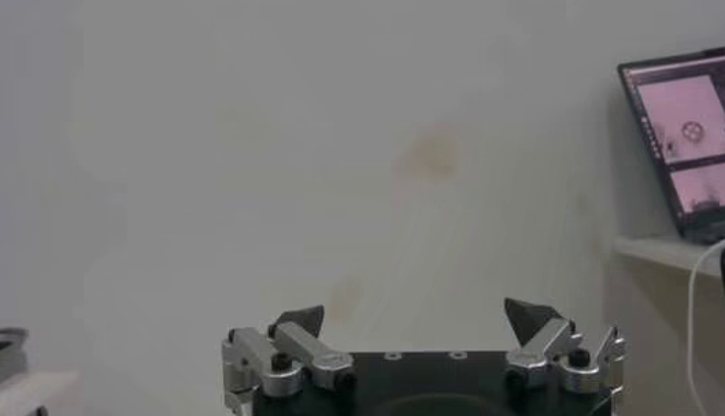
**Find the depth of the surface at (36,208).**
About 62.0 cm from the camera.

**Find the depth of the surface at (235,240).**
About 62.6 cm from the camera.

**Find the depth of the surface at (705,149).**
About 57.2 cm from the camera.

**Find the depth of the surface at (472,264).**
About 63.5 cm from the camera.

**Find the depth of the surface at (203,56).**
About 61.8 cm from the camera.

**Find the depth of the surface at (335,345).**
About 63.3 cm from the camera.

